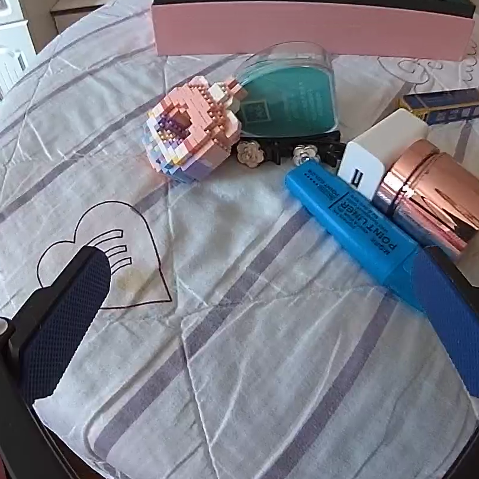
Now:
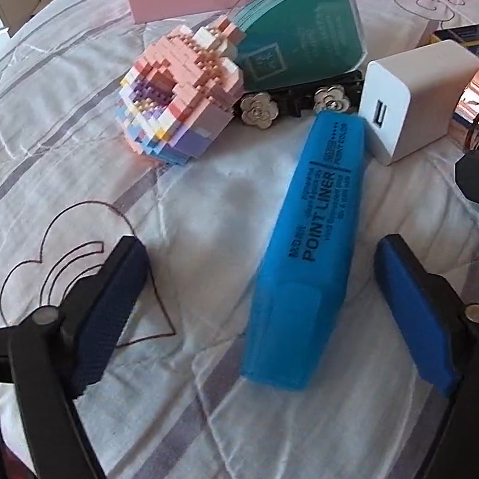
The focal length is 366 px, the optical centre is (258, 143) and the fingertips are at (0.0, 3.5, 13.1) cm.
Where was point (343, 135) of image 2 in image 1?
[308, 182]
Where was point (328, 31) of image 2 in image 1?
[308, 102]
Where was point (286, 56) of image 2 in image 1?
[272, 111]
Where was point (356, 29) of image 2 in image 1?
[331, 102]
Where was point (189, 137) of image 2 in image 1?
[196, 165]
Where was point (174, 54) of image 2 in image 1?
[193, 101]
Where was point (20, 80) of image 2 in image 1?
[57, 91]
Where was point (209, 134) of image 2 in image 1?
[211, 164]
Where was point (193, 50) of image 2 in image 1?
[207, 101]
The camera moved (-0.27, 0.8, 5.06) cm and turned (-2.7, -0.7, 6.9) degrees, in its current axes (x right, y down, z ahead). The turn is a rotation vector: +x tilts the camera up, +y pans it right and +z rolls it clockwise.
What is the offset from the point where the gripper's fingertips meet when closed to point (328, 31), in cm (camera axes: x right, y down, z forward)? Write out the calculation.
Same point in image 1: (308, 102)
Lens distortion: too large to triangulate
Estimated depth ≈ 15.1 cm
Right of the camera ≈ 3.1 cm
Down from the camera ≈ -4.9 cm
From the fingertips = (right, down, depth) − fingertips = (3.1, -4.9, 15.1) − (0.0, 3.5, 13.1) = (3.1, -8.4, 2.0) cm
Between the fingers? no
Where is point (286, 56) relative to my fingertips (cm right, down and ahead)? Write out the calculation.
Same point in image 1: (272, 111)
Lens distortion: small
With the camera's turn undone = (272, 111) rotated by (2.7, 0.7, -6.9) degrees = (272, 92)
Parallax in y = 92 − 56 = 36 px
Pixels from centre = 92 − 143 = -51 px
Depth = (focal length × move down − pixels from centre × move ahead) ÷ parallax = (366 × 0.8 − (-51) × 5.06) ÷ 36 = (292.8 − (-258.06)) ÷ 36 = 550.86 ÷ 36 = 15.3 cm
Right of the camera = (x − centre x) × depth ÷ focal length = (286 − 258) × 15.3 ÷ 366 = 1.2 cm
Down from the camera = (y − centre y) × depth ÷ focal length = (56 − 143) × 15.3 ÷ 366 = -3.6 cm
From the fingertips = (right, down, depth) − fingertips = (1.2, -3.6, 15.3) − (0.0, 3.5, 13.1) = (1.2, -7.1, 2.2) cm
Between the fingers? no
